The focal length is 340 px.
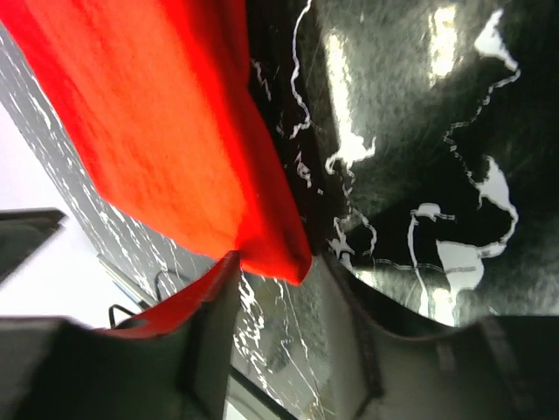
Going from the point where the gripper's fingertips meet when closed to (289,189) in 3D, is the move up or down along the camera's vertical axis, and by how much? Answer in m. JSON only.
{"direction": "up", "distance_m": 0.029}

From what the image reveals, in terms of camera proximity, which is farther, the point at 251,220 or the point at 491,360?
the point at 251,220

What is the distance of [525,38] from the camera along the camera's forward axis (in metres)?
0.07

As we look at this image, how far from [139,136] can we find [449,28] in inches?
5.63

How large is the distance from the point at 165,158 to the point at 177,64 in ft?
0.20

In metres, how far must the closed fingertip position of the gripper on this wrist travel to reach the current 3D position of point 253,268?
0.02

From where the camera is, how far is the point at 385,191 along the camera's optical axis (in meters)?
0.11

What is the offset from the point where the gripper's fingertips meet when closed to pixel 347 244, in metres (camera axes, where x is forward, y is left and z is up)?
(-0.013, -0.027, 0.007)

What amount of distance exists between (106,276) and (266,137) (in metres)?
0.77

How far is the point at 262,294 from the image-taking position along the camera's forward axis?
221 mm

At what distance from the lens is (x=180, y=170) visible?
0.15 metres

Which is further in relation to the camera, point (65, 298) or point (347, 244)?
point (65, 298)

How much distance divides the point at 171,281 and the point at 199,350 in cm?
32.8

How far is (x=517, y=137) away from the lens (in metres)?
0.07

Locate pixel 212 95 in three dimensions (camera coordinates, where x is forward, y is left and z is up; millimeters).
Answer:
(106, 22, 37)

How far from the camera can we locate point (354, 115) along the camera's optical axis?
10.2cm

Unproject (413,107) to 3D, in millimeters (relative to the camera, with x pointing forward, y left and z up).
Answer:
(88, -34, 27)

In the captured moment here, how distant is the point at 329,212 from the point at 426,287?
44 mm

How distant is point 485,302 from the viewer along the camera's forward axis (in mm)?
105

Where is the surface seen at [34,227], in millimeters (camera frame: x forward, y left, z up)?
(273, 201, -11)

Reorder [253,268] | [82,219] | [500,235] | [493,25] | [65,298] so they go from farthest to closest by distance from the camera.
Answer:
[65,298], [82,219], [253,268], [500,235], [493,25]

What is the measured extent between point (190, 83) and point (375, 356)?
0.311ft

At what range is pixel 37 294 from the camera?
2.182ft

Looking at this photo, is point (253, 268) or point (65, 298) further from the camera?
point (65, 298)

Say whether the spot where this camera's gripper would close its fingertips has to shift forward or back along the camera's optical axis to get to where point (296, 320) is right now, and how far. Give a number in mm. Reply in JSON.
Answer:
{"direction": "forward", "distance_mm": 57}

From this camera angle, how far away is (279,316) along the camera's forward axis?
8.71 inches

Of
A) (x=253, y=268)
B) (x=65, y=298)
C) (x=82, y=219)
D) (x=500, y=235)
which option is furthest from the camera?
(x=65, y=298)
